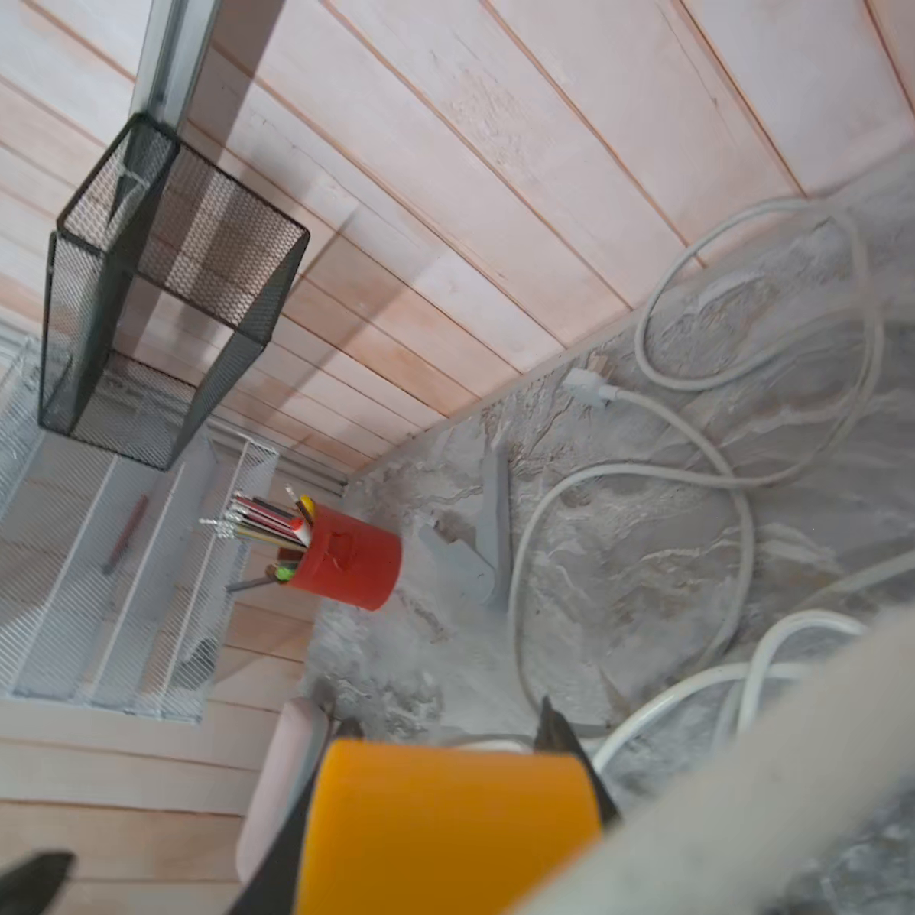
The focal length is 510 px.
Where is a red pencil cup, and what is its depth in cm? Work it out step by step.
Pixel: (348, 571)
Edges: (309, 547), (396, 579)
Apparent span = √((396 − 309)² + (579 − 547)²) = 93 px
Physical span ≈ 10.8 cm
Depth = focal length × physical span / apparent span = 510 × 10.8 / 93 = 59.2 cm
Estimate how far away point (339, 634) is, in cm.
67.0
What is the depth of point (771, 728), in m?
0.070
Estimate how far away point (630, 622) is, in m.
0.344
